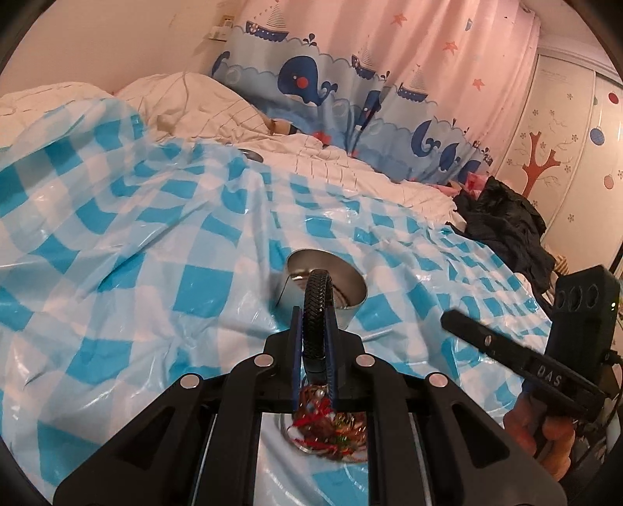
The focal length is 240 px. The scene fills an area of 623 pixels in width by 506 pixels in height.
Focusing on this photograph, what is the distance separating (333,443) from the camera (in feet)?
0.456

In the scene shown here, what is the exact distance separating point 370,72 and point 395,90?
0.144m

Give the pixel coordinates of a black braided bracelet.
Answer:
(317, 307)

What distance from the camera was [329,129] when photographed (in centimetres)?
101.0

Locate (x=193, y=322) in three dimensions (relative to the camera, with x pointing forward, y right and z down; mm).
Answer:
(208, -113, 67)

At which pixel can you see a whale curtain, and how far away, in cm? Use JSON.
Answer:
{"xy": [351, 89], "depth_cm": 90.4}

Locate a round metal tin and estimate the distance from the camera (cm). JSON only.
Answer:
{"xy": [349, 283], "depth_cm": 29.6}

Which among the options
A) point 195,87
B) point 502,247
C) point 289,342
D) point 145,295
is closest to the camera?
point 289,342

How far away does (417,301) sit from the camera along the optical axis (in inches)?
13.17

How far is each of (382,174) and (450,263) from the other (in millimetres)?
652

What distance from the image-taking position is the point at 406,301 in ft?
1.093

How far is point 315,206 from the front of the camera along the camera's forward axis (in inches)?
21.16

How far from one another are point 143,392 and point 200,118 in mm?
837

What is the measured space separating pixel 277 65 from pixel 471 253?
1103mm

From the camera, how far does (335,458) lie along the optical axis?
0.430ft

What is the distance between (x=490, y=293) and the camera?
1.613 feet

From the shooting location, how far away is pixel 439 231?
0.831 meters

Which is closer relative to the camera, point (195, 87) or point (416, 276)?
point (416, 276)

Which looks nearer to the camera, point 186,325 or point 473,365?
point 186,325

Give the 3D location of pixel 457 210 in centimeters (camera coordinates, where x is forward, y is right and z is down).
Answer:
(105.2, 75.8, -22.0)
